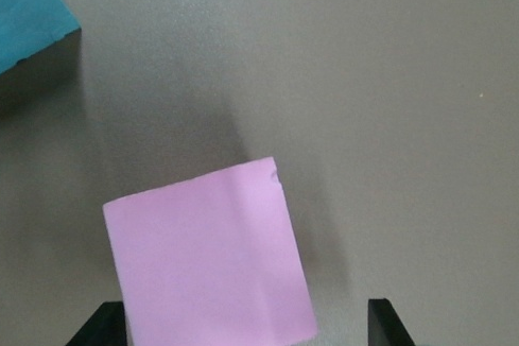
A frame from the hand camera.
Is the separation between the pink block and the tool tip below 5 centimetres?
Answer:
Yep
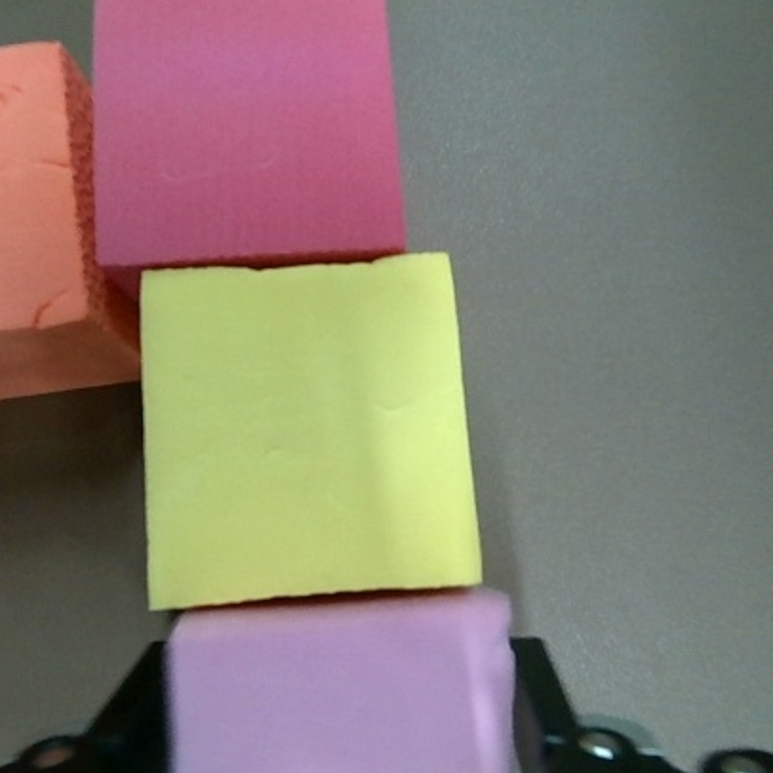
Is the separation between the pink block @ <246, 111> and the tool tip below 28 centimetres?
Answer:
Yep
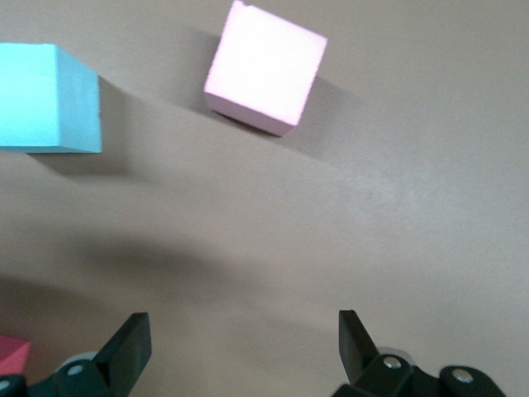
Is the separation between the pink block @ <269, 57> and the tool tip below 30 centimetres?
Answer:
Yep
